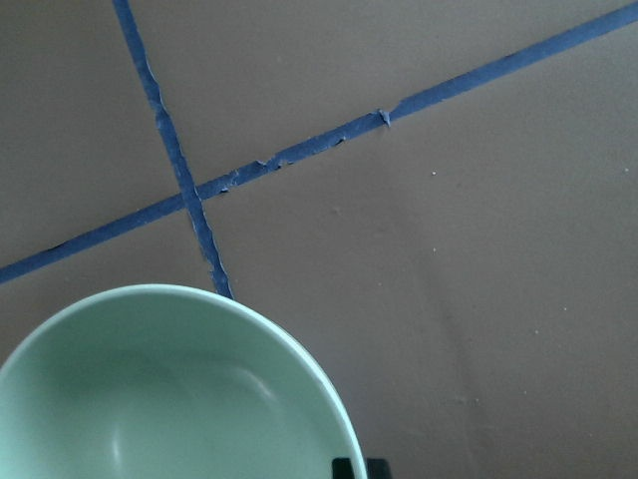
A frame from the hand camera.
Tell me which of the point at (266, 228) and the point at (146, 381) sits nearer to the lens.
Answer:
The point at (146, 381).
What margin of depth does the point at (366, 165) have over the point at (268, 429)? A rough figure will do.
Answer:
Around 0.06 m.
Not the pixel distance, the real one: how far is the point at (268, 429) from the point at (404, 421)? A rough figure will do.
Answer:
Around 0.09 m.
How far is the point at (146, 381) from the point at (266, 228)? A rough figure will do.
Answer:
Around 0.11 m.
